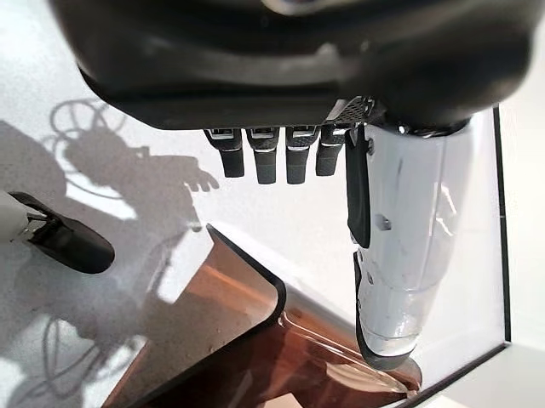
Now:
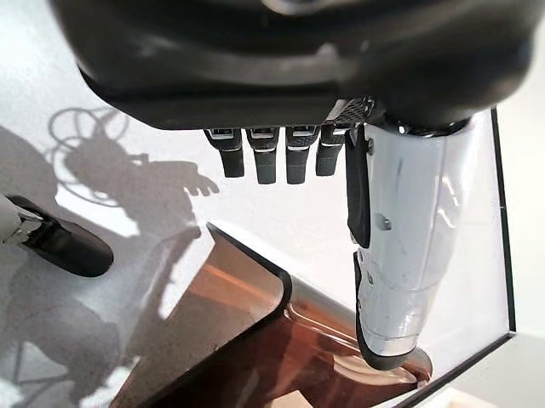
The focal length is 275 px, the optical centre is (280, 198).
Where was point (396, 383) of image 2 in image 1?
[386, 392]
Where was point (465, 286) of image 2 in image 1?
[462, 293]
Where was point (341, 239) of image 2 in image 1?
[338, 243]
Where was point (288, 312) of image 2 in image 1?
[282, 320]
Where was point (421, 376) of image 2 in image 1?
[411, 385]
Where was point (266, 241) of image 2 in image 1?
[265, 244]
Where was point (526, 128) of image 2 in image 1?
[529, 138]
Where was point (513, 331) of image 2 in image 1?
[509, 341]
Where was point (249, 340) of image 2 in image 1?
[243, 345]
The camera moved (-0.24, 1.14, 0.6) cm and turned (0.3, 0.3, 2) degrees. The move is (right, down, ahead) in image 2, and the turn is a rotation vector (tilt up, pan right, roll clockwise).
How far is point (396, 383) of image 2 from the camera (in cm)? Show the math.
Same point in image 1: (386, 392)
Lens distortion: small
With the camera's turn undone = (386, 392) rotated by (-0.3, -0.3, -2) degrees = (391, 390)
Disparity in y = 390 - 383 = 7 px, too small to triangulate
Depth ~ 36.5 cm
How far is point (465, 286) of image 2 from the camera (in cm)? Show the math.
Same point in image 1: (462, 293)
Lens distortion: small
With the camera's turn undone = (462, 293) rotated by (-0.3, -0.3, -2) degrees = (463, 288)
Disparity in x = 463 - 465 = -2 px, too small to triangulate
Depth ~ 108.2 cm
